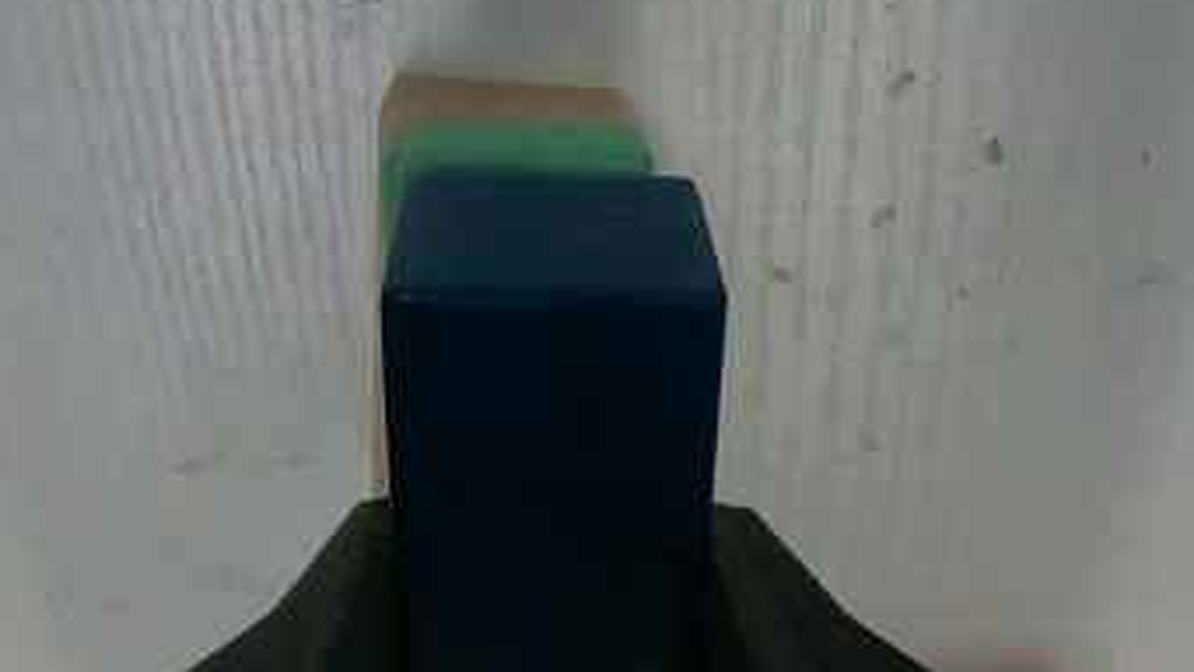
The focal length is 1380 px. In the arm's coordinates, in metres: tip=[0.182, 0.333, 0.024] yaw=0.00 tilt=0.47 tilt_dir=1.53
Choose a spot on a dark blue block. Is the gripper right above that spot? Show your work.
Dark blue block: at (554, 309)
Where the gripper would land: (564, 498)
Error right in the image ≈ -0.001 m
Error up in the image ≈ 0.029 m
Image right, in the arm's axes = (cos(yaw), sin(yaw)) = (cos(0.00), sin(0.00)) = (1.000, 0.000)
Image up, in the arm's axes = (-sin(yaw), cos(yaw)) = (0.000, 1.000)
Move = error right * image right + error up * image up = -0.001 * (1.000, 0.000) + 0.029 * (0.000, 1.000) = (-0.001, 0.029) m
New position = tip + move = (0.182, 0.333) + (-0.001, 0.029) = (0.181, 0.362) m
Distance to move = sqrt((-0.001)^2 + 0.029^2) = 0.029 m
Lined up (within 0.02 m)? 0.029 >= 0.02, so no
